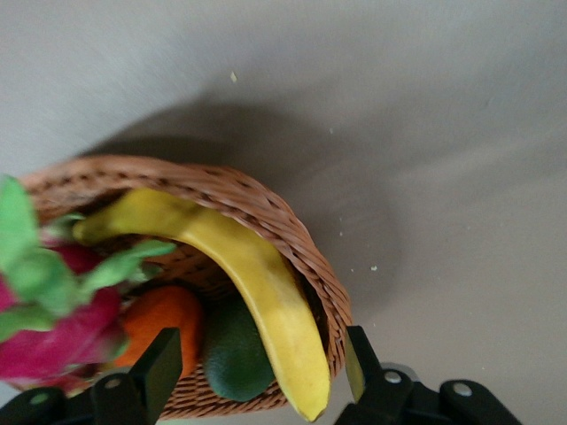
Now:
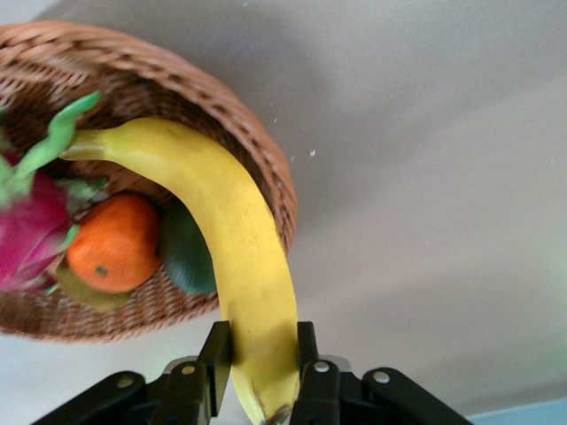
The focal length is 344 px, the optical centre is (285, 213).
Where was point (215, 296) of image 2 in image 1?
[251, 401]
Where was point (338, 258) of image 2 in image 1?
hidden
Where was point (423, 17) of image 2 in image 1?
[516, 160]
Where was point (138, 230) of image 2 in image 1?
[185, 330]
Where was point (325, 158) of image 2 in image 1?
[386, 274]
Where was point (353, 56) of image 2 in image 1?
[432, 187]
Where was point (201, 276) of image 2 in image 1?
[242, 389]
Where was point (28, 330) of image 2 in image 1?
hidden
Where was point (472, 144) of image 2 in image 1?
[553, 283]
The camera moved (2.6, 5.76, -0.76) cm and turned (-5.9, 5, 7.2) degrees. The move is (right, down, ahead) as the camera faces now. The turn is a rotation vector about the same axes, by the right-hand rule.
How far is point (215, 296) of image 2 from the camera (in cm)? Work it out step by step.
In image 1: (251, 401)
Lens distortion: small
Corrected for the turn = (251, 401) rotated by (5.9, -5, -7.2) degrees = (244, 363)
Parallax in y = 363 - 296 = 67 px
Pixels from centre = 363 - 213 = 150 px
Depth = (focal length · move down - pixels from centre · move ahead) / parallax = (344 · 5.76 - 150 · (-0.76)) / 67 = (1981.44 - (-114)) / 67 = 2095.44 / 67 = 31.3 cm
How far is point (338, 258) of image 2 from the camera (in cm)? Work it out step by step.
In image 1: hidden, so can't triangulate
Depth ≈ 36.2 cm
